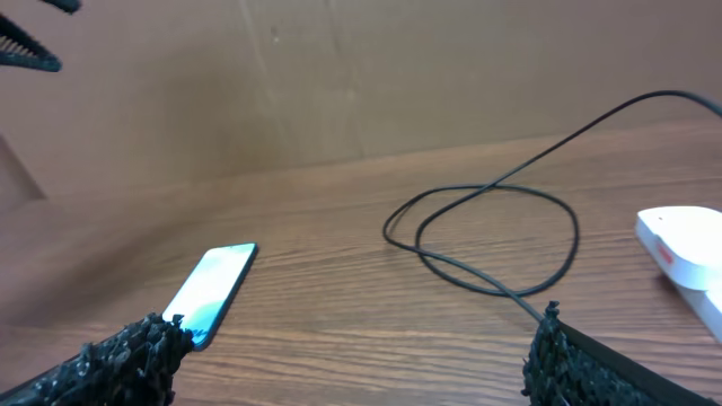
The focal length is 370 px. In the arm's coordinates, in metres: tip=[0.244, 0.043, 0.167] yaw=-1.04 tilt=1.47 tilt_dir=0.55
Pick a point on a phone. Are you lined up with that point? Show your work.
Phone: at (212, 294)
Spot straight below the gripper: below the picture
Error right in the picture ≈ -0.205 m
Error up in the picture ≈ 0.230 m
Picture right, in the arm's axes = (cos(yaw), sin(yaw)) = (cos(-1.04), sin(-1.04)) = (0.506, -0.862)
Picture up, in the arm's axes = (-sin(yaw), cos(yaw)) = (0.862, 0.506)
Move = error right · picture right + error up · picture up = -0.205 · (0.506, -0.862) + 0.230 · (0.862, 0.506) = (0.095, 0.293) m
Goal = tip + move = (0.244, 0.043) + (0.095, 0.293) = (0.339, 0.336) m
Length of the move = √(0.095² + 0.293²) = 0.308 m
Lined up (within 0.02 m)? 0.308 ≥ 0.02, so no
